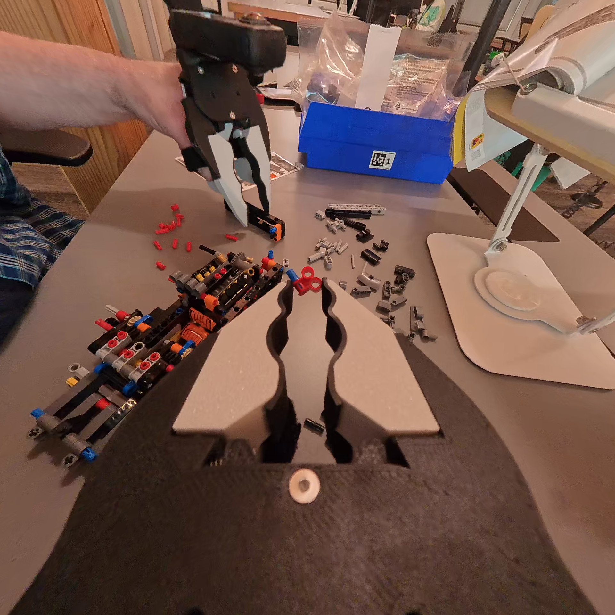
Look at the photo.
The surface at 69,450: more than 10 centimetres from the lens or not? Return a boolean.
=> true
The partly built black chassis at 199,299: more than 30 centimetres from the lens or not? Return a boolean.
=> false
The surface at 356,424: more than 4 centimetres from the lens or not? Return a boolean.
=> true
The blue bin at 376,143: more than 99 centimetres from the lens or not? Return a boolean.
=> false
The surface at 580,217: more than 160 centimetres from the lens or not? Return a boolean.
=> true
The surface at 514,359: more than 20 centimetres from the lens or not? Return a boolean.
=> true
